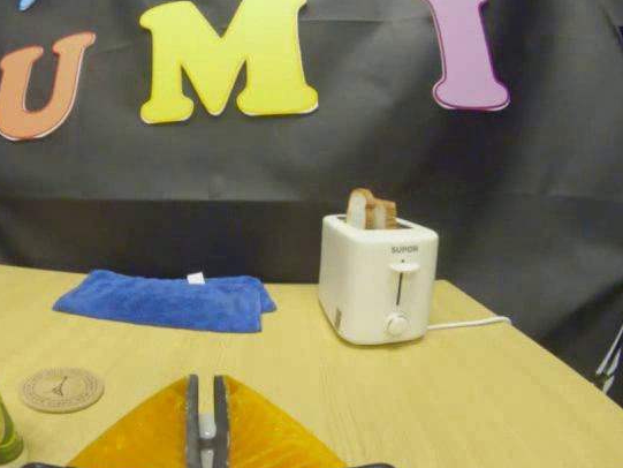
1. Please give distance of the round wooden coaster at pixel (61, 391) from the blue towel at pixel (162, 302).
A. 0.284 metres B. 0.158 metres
A.
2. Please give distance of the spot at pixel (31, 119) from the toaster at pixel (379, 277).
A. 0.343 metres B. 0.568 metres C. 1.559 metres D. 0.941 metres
D.
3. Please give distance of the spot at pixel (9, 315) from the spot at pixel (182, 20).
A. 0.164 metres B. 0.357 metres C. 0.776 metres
C.
